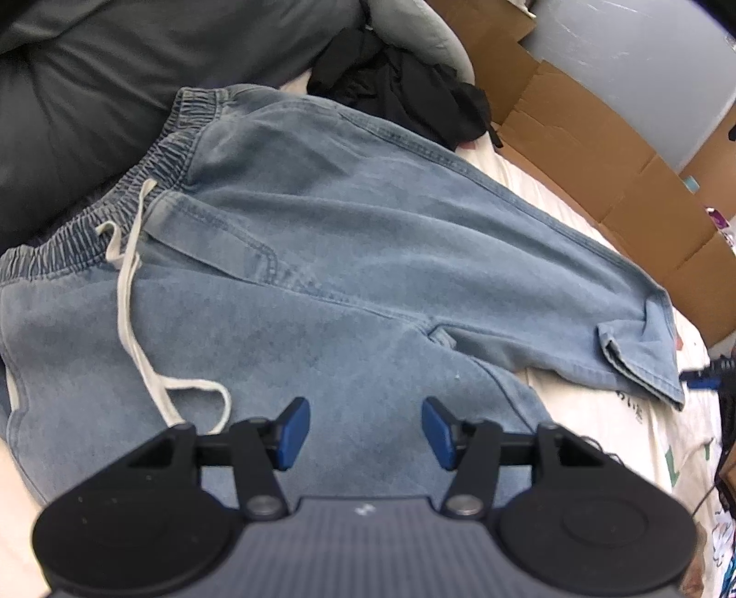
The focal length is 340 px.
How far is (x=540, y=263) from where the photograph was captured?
37.6 centimetres

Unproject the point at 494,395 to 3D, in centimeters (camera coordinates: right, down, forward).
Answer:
(8.7, 4.8, 22.0)

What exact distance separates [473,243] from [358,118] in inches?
7.75

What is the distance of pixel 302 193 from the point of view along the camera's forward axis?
0.31 m

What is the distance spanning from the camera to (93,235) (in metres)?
0.21

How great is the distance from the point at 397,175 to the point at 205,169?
0.20 meters

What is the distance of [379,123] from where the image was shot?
0.35 metres

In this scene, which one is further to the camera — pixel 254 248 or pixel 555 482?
pixel 254 248

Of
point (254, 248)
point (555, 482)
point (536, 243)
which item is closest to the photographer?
point (555, 482)

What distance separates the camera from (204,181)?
27.9 cm

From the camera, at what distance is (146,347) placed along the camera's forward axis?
19.3cm

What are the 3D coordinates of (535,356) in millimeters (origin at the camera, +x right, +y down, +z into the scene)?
(160, 29, 297)

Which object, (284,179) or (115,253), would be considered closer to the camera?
(115,253)

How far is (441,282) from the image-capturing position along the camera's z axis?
0.30 meters

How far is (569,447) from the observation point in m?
0.08

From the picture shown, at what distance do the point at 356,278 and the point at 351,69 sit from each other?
0.30 metres

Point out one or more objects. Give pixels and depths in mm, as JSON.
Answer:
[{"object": "light blue denim trousers", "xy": [345, 258], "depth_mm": 286}]
